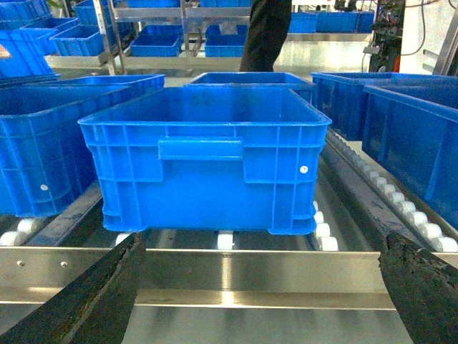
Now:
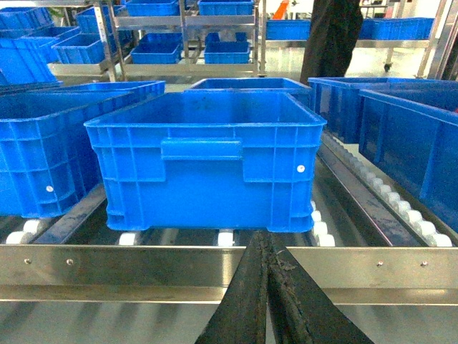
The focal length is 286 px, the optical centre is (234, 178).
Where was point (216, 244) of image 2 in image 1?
[215, 246]
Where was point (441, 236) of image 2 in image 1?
[448, 240]
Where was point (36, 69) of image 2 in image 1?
[32, 61]
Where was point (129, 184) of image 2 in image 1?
[125, 184]
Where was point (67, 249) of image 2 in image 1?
[61, 252]
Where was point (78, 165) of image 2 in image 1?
[73, 163]
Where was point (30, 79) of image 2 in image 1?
[26, 71]
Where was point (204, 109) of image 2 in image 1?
[204, 104]
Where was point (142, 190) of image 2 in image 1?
[138, 190]
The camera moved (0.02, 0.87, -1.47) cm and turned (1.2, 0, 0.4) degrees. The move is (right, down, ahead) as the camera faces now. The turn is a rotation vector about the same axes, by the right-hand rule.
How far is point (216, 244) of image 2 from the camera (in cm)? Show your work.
In image 1: (215, 246)
Lens distortion: small
With the camera's turn undone = (215, 246) rotated by (-1.2, 0, -0.4) degrees = (215, 252)
Parallax in y = 252 - 244 = 8 px, too small to triangulate
Estimated depth ≈ 42.1 cm
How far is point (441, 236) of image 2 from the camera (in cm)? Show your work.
In image 1: (448, 240)
Lens distortion: small
With the camera's turn undone = (448, 240) rotated by (-1.2, 0, -0.4) degrees = (449, 245)
Parallax in y = 245 - 236 = 9 px, too small to triangulate
Estimated depth ≈ 41.4 cm
